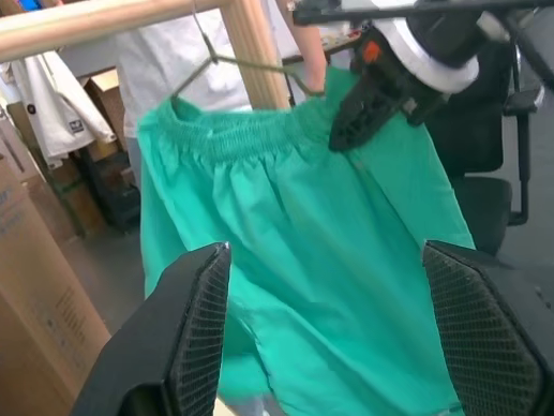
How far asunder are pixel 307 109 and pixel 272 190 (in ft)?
0.242

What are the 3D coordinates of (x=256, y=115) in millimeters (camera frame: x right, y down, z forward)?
(-17, -80, 366)

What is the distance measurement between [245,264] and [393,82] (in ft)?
0.651

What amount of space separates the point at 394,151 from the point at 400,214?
0.165 feet

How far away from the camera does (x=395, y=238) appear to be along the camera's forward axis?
34.4 centimetres

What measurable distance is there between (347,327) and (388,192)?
0.423ft

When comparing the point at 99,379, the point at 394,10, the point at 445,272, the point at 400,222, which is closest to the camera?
the point at 99,379

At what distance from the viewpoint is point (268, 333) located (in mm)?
359

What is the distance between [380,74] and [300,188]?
0.117 metres

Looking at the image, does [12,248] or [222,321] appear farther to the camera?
[12,248]

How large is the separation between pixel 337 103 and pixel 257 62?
146 mm

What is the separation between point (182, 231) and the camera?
1.226ft

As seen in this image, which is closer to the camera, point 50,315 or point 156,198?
point 156,198

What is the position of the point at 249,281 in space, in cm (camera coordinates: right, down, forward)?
(-2.4, 6.6, 37.7)

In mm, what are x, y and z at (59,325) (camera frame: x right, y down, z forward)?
(-584, 316, 1140)

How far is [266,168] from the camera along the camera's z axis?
1.206 feet

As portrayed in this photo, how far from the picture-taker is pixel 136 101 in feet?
3.088

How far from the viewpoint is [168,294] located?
0.079 m

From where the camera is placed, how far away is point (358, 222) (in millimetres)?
348

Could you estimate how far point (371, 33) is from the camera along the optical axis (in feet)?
0.871

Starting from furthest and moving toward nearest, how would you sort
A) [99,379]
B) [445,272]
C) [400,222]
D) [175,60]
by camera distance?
[175,60], [400,222], [445,272], [99,379]

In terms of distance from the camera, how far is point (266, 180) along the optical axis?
0.366 meters

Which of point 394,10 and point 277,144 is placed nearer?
point 394,10
